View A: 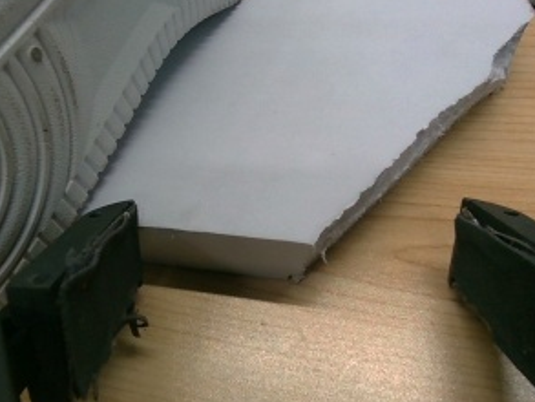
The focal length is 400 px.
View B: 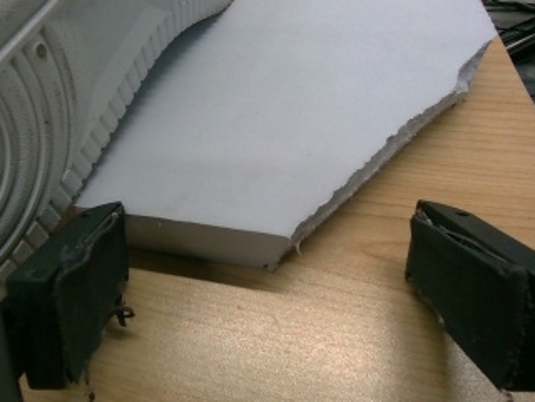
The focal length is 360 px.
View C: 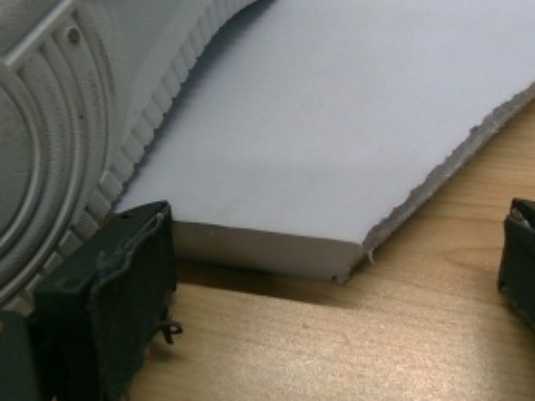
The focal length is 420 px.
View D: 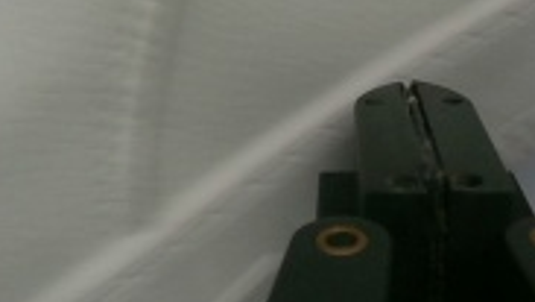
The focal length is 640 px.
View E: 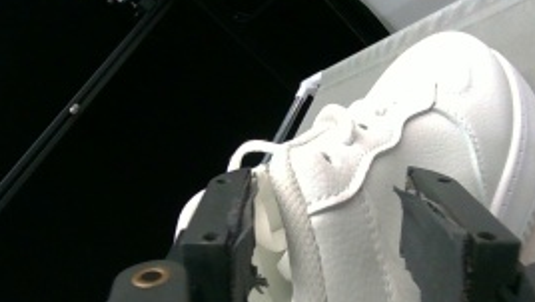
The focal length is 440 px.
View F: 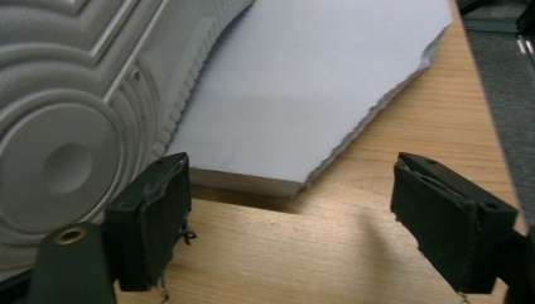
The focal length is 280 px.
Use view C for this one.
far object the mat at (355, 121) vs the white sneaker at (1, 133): The mat
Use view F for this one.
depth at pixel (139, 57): 83 millimeters
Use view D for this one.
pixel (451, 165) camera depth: 83 millimeters
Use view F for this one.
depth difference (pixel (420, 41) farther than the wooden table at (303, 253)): 31 millimeters
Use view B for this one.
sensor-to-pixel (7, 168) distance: 69 millimeters
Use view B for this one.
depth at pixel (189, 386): 87 millimeters
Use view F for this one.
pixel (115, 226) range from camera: 60 millimeters
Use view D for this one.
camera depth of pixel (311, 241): 74 millimeters
